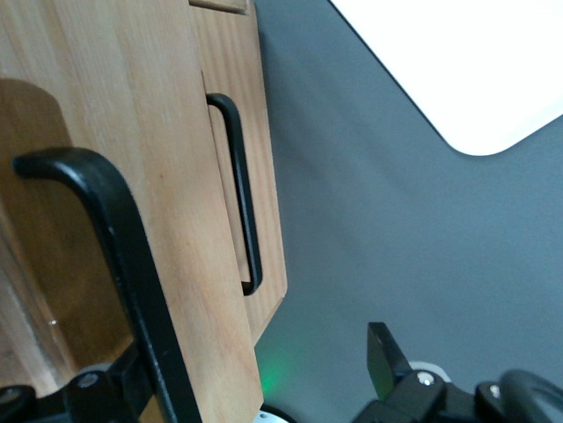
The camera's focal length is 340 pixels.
Q1. The black handle at [222, 101] sideways from the fingers: how far? Tell me briefly.
A1. Just about 3.5 cm left.

Q2. In the hand cam, gripper up or down to aim squarely at the black handle at [222, 101]? Tell me briefly.
A2. In the picture, up.

Q3. if the hand moves 6 cm straight ahead, does it still fall short of the black handle at [222, 101]
(yes/no)
A3. yes

